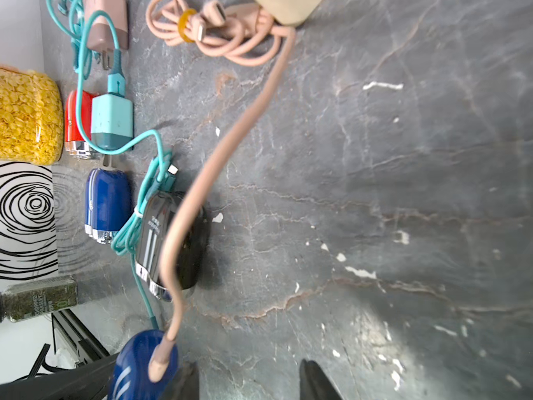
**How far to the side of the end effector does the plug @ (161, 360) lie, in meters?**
Left by 0.040 m.

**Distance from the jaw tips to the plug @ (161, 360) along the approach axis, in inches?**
0.7 in.

